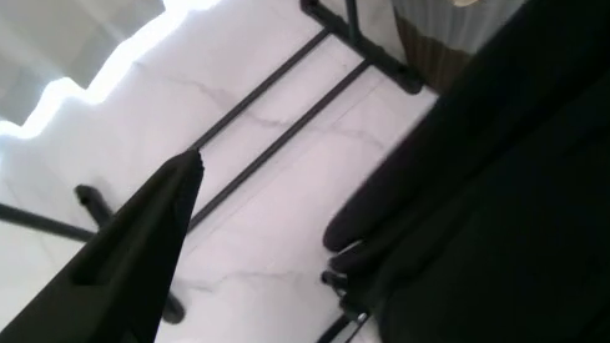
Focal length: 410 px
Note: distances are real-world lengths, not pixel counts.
[INFO] distance between pixel (107,28) and pixel (30,220): 59.2 cm
[INFO] pixel (107,28) distance to camera: 104.8 cm
[INFO] pixel (30,220) depth value: 65.7 cm
[INFO] pixel (318,29) depth from viewpoint: 104.5 cm
[INFO] measured distance pixel (114,8) to pixel (318,29): 50.9 cm
[INFO] pixel (114,8) depth estimate: 102.2 cm
[INFO] pixel (45,241) observed depth: 96.2 cm
